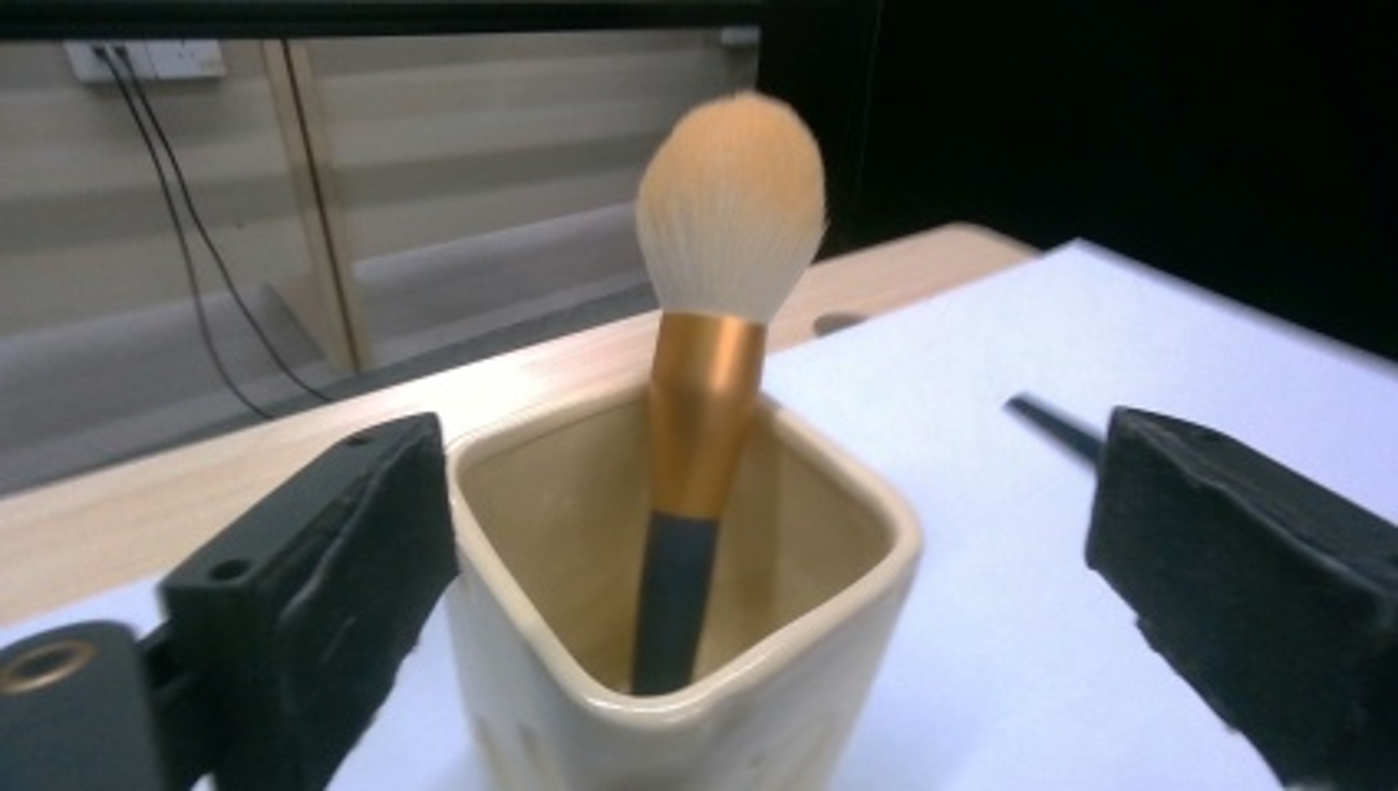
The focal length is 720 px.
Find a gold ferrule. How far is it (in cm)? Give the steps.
Position in the image: (710, 347)
Edge pixels: (686, 517), (714, 317)
Apparent size = sqrt((714 - 686)**2 + (517 - 317)**2) = 202 px
Actual size ~ 4.5 cm
Depth = focal length * actual size / apparent size = 720 * 4.5 / 202 = 16.0 cm
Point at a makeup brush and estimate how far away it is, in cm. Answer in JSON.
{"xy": [730, 199], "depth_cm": 14.7}
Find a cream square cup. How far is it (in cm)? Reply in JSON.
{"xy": [819, 538], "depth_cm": 17.1}
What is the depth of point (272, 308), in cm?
132.6
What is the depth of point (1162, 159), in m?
0.898
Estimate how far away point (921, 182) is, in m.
1.295
